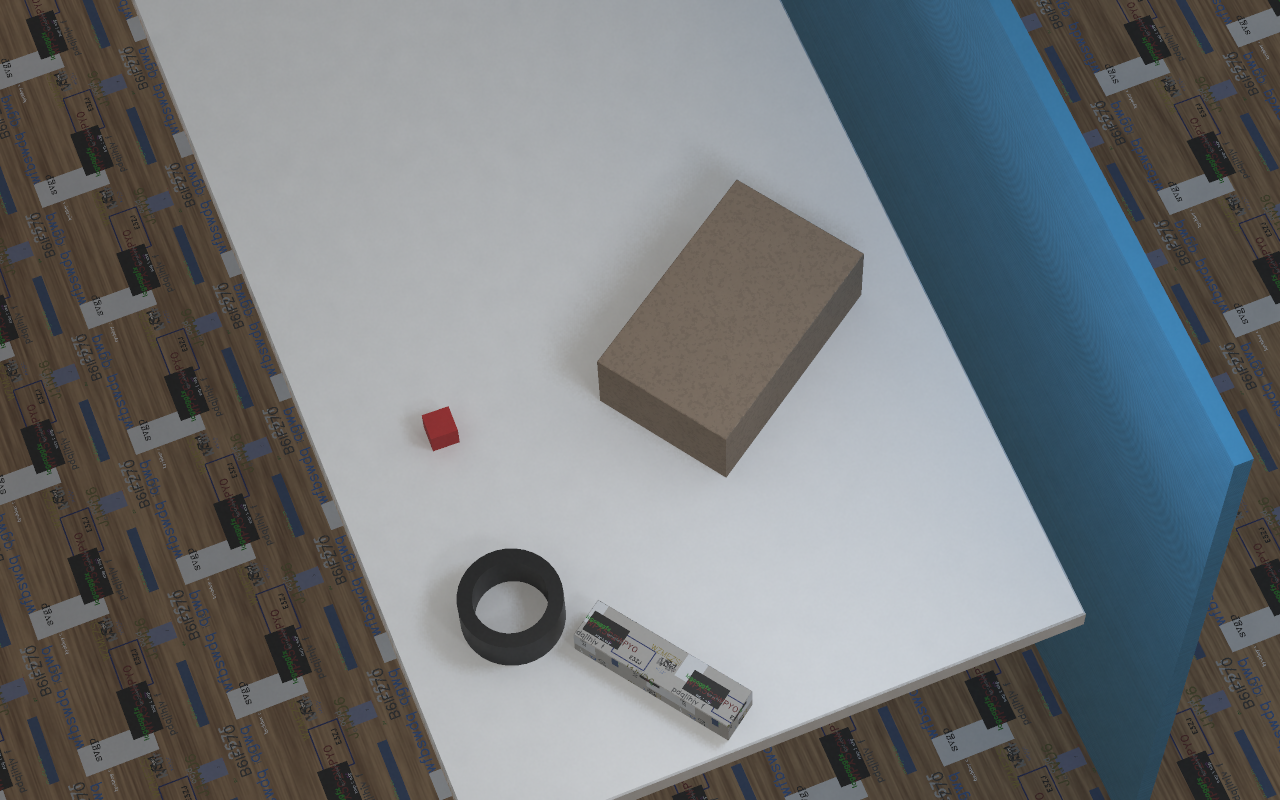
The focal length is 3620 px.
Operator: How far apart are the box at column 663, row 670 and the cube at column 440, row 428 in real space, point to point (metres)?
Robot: 0.35 m.
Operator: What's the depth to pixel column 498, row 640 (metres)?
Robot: 3.57 m.
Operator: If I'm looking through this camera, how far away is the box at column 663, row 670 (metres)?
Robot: 3.56 m.
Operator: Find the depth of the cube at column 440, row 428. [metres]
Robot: 3.69 m.
